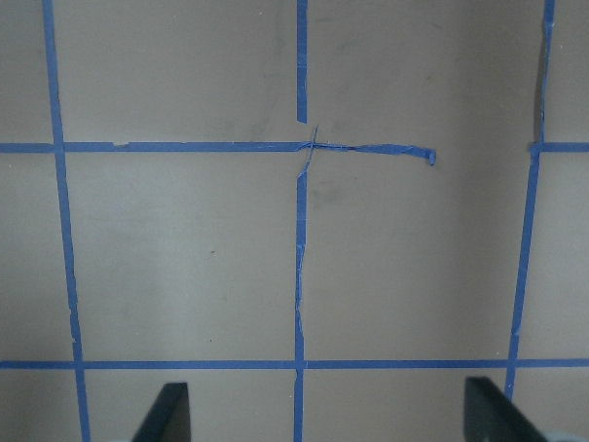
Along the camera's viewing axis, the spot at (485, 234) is 48 cm out.
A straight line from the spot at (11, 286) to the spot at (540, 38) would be 60 cm long.
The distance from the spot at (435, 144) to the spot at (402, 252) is 12 cm.
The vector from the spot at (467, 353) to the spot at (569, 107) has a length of 28 cm.
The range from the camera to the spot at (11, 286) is 48 cm.
